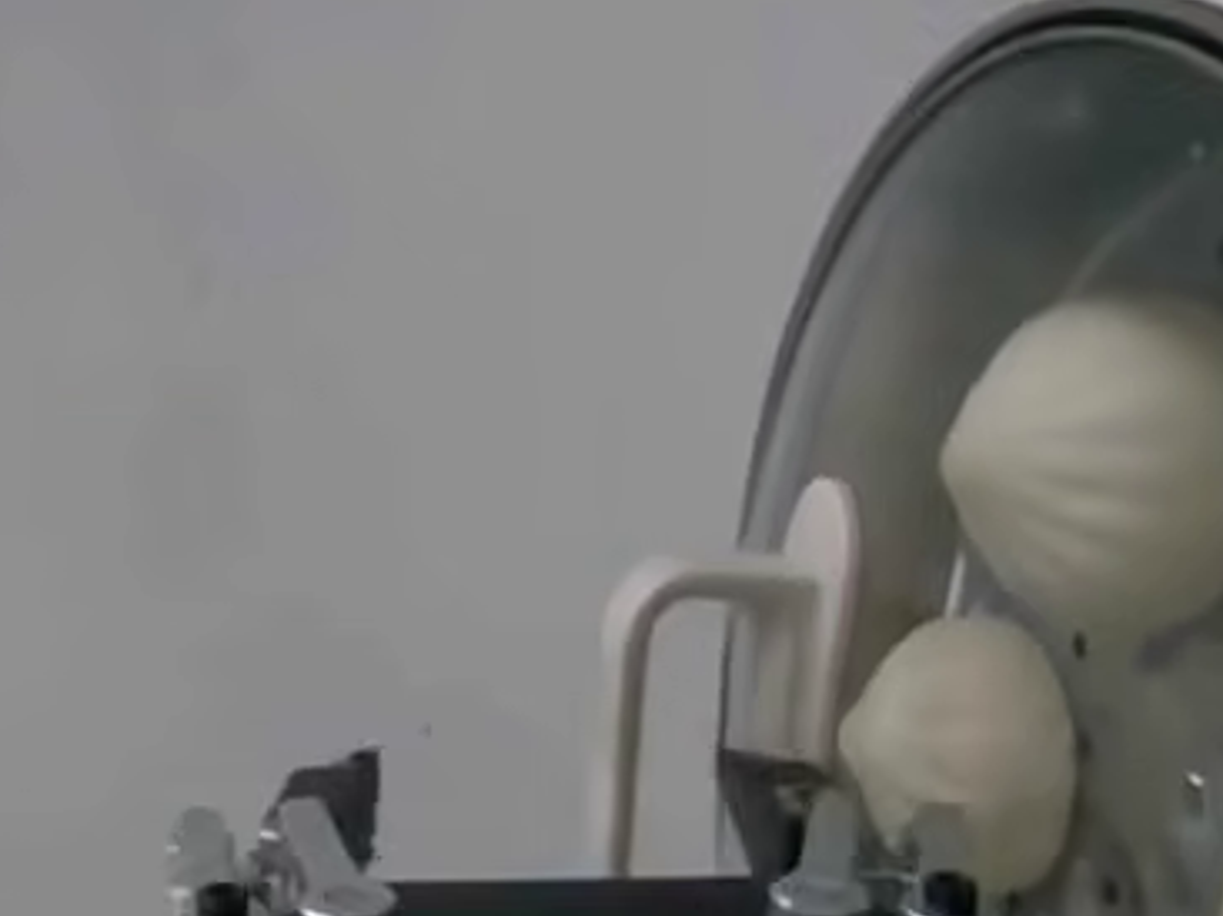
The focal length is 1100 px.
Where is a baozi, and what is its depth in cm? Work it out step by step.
Position in the image: (1104, 463)
Opposite edges: (1107, 299), (1107, 633)
Apparent span = 633 − 299 = 334 px
Physical span ≈ 7.5 cm
Depth = focal length × physical span / apparent span = 1100 × 7.5 / 334 = 24.7 cm
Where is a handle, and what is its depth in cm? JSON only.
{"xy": [793, 590], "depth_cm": 21.5}
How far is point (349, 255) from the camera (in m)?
0.573
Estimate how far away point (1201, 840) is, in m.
0.239
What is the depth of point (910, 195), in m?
0.266
